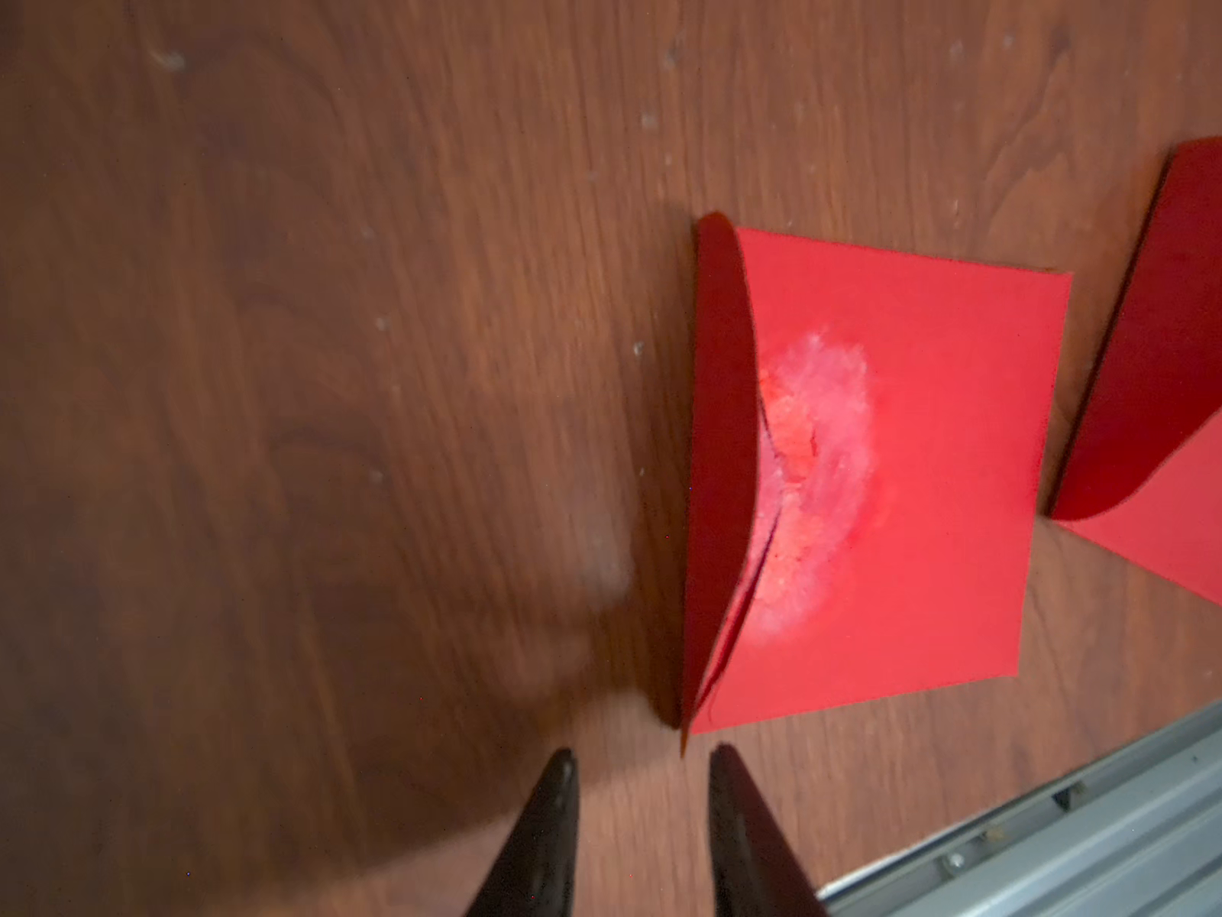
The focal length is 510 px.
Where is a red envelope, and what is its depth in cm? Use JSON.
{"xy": [876, 364], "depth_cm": 12.5}
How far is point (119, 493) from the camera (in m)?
0.09
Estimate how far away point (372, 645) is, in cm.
9.9
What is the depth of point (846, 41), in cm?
11.6
